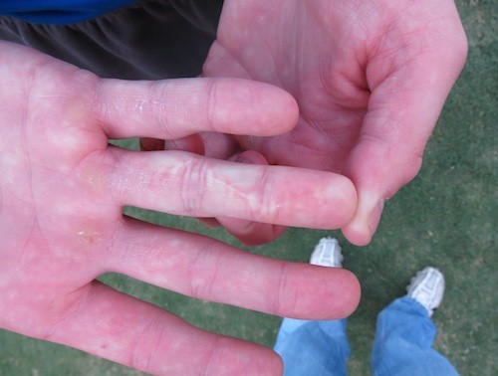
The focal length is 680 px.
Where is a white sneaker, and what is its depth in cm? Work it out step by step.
Position in the image: (427, 288)
Endpoints: (427, 267), (429, 315)
Apparent size = √((429 − 427)² + (315 − 267)²) = 48 px
True size ≈ 15.0 cm
Distance from the camera = focal length × true size ÷ apparent size = 680 × 15.0 ÷ 48 = 212.5 cm
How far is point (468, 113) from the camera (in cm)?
209.3
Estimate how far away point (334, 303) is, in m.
1.30
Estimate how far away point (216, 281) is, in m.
1.32
